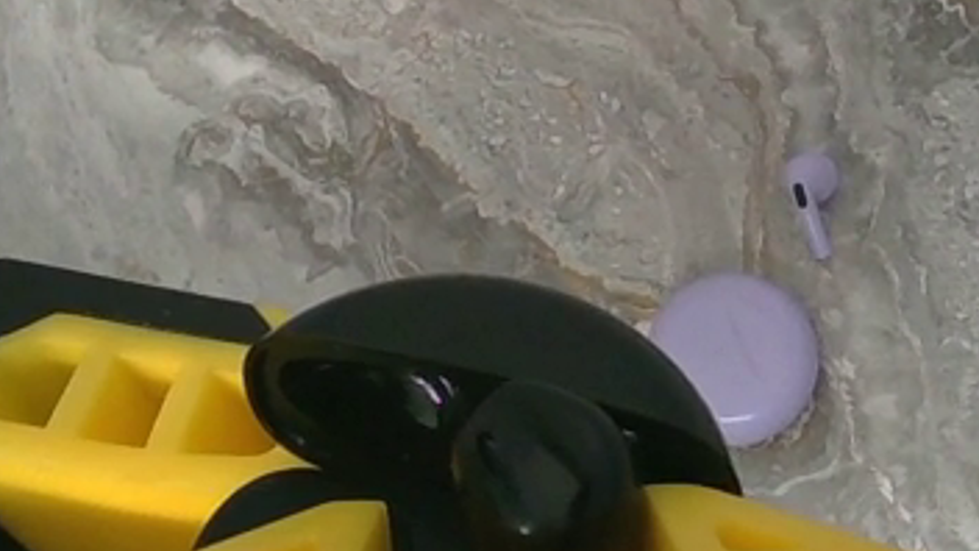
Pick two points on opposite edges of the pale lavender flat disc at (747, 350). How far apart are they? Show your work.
True size ~ 4.7 cm
Opposite edges: (696, 282), (798, 418)
Size in the image = sqrt((798 - 696)**2 + (418 - 282)**2) = 170 px
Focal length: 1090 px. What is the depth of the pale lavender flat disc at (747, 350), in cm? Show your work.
Distance = focal length * true size / size in the image = 1090 * 4.7 / 170 = 30.1 cm
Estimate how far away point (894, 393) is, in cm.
30.4
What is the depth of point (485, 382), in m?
0.090
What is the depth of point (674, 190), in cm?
35.7
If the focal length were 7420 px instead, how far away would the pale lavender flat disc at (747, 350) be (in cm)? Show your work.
Distance = focal length * true size / size in the image = 7420 * 4.7 / 170 = 205.1 cm
